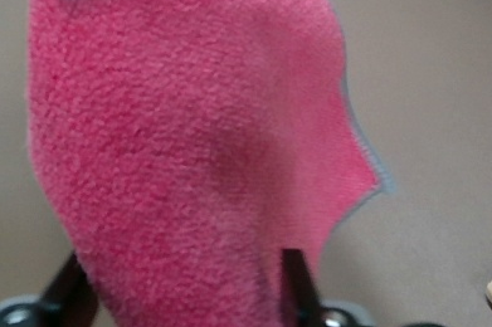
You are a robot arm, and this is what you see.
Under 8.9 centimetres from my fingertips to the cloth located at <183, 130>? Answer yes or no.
yes
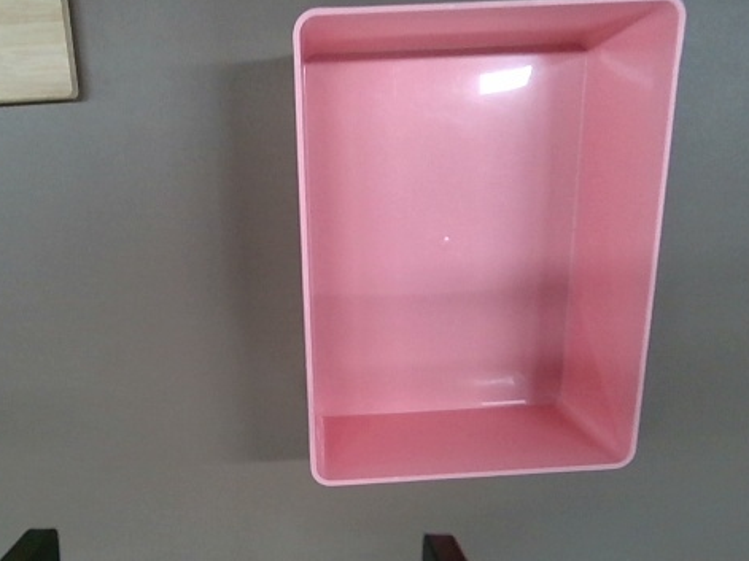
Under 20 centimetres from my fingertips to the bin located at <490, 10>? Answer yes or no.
no
